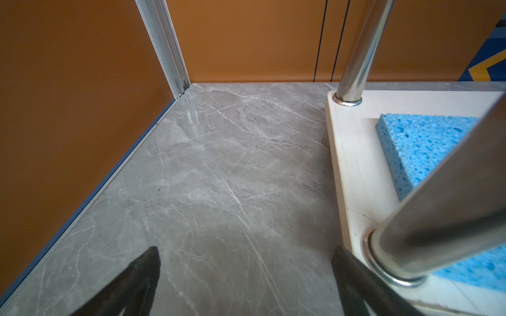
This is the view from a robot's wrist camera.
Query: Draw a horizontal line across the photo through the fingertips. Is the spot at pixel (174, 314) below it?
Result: yes
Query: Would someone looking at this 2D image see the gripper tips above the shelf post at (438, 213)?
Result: no
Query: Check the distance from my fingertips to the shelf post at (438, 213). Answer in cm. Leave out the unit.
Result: 8.1
